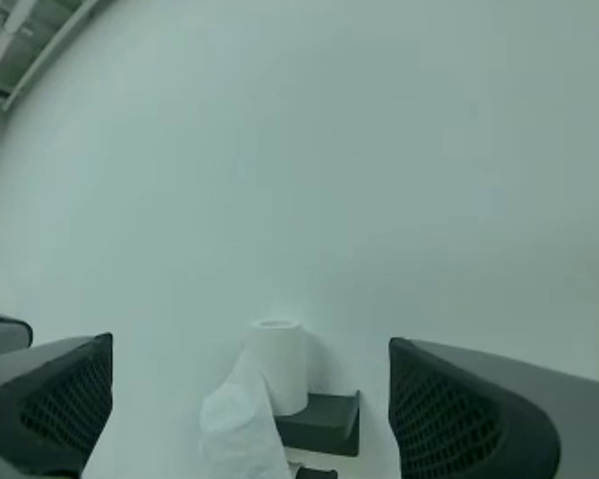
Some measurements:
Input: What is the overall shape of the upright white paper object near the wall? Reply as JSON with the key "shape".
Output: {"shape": "cylinder"}
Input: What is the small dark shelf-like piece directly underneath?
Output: The white paper roll
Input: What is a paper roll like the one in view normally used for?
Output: It is normally used for wiping or cleaning things up.
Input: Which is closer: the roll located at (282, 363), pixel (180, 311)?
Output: roll located at (282, 363)
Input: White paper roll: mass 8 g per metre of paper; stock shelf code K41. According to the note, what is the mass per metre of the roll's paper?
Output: 8 g
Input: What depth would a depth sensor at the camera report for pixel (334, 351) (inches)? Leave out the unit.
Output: 13.5
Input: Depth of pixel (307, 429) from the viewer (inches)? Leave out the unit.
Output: 10.2
